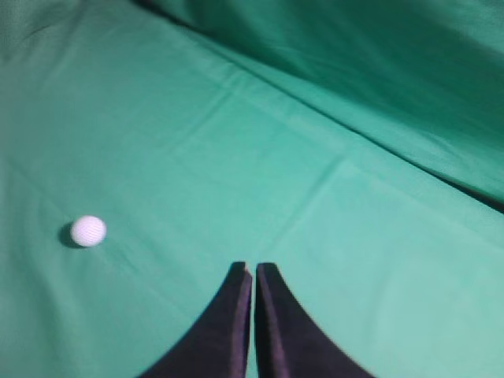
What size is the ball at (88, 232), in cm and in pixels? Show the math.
Physical size: about 4.2 cm
Edges: (88, 215), (88, 246)
Apparent size = 246 - 215 = 31 px
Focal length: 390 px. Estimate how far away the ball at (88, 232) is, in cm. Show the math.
Depth = focal length * physical size / apparent size = 390 * 4.2 / 31 = 52.8 cm
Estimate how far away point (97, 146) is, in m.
0.63
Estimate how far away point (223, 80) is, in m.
0.69
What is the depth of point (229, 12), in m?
0.66
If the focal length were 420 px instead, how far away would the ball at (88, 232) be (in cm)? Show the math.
Depth = focal length * physical size / apparent size = 420 * 4.2 / 31 = 56.9 cm
